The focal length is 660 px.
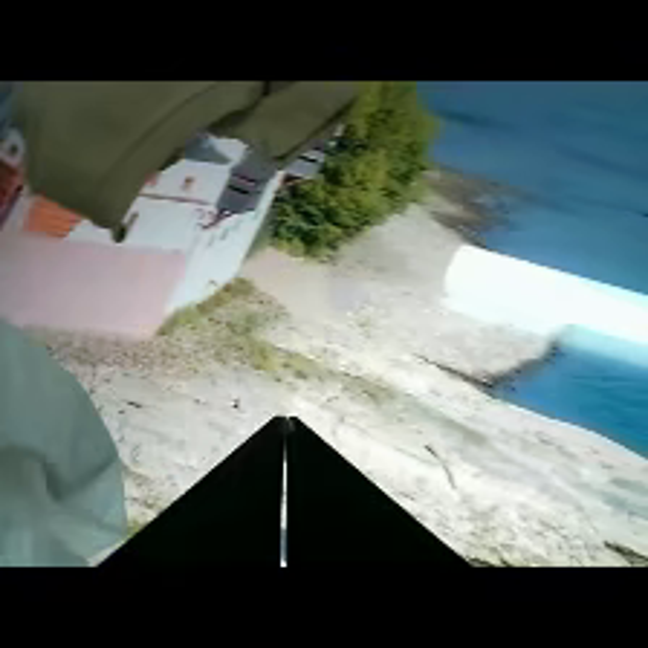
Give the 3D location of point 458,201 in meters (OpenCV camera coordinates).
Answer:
(0.131, -0.118, 0.492)

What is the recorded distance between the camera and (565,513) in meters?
0.418

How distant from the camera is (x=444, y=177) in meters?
0.500

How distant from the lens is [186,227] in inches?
21.13

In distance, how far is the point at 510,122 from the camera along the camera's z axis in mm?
502

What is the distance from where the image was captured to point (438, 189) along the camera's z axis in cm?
49.9

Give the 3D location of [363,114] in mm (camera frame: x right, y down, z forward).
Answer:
(64, -193, 519)

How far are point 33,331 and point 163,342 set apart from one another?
114mm

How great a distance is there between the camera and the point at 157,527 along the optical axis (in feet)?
0.499

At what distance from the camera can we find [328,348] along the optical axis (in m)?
0.484

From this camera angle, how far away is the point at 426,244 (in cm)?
48.9

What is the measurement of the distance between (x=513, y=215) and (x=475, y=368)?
0.388ft

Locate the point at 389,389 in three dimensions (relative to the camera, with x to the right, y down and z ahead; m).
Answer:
(0.076, 0.020, 0.466)

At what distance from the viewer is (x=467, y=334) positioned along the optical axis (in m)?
0.463

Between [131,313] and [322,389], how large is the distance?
16.6 cm

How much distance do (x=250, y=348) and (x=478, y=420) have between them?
17.2 cm

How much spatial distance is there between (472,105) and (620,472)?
0.955 feet

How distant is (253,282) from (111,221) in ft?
0.407
